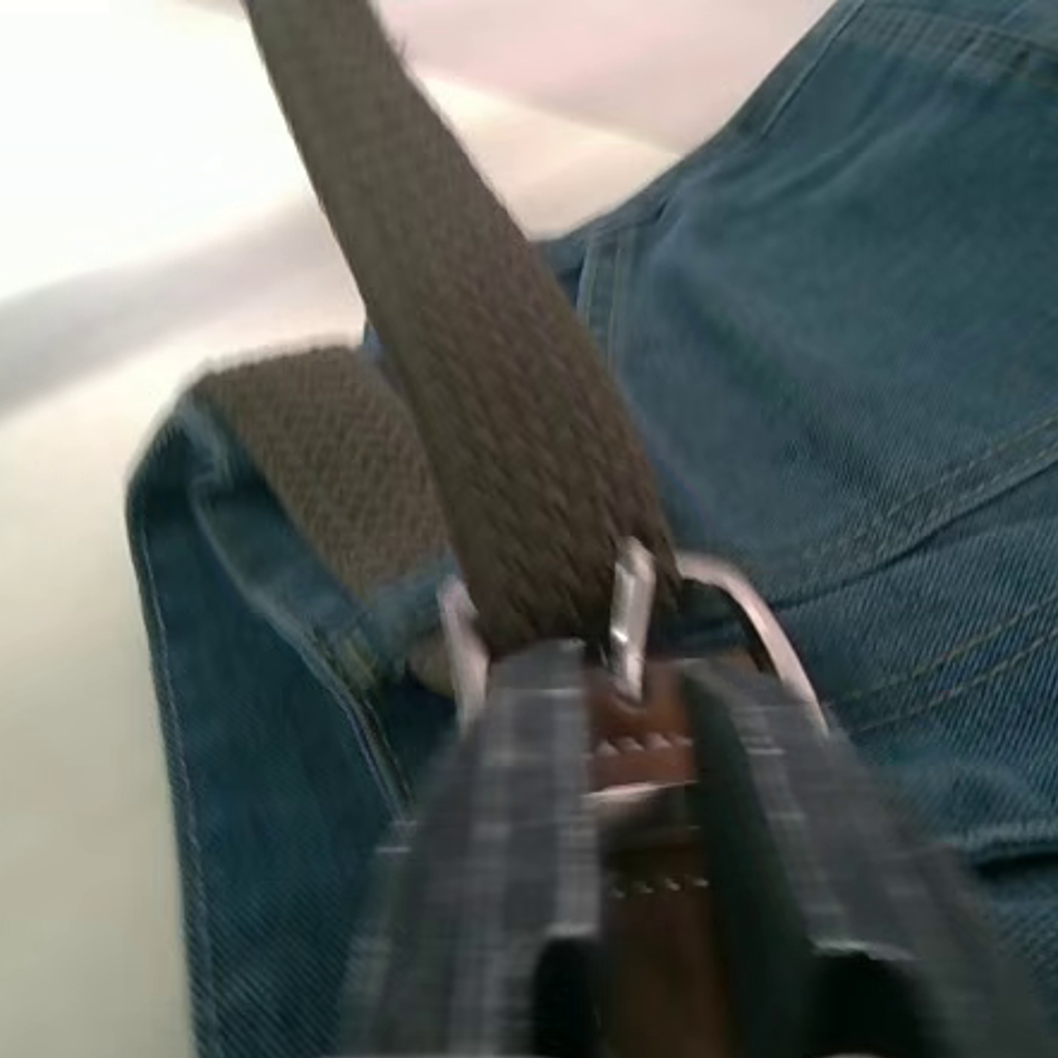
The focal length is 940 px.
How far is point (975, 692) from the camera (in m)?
0.15
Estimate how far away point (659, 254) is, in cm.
25.6
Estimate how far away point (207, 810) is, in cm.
14.8
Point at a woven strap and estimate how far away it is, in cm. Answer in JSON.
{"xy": [539, 467], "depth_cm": 11.1}
